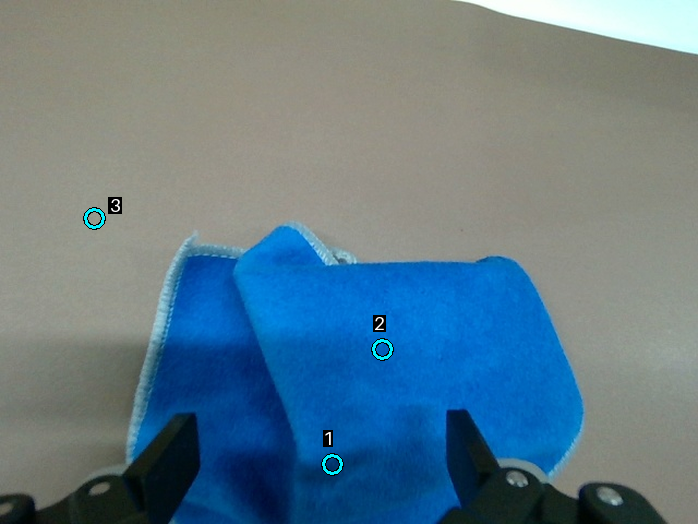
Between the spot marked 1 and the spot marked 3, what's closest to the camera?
spot marked 1
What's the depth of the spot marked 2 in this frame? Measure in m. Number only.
0.17
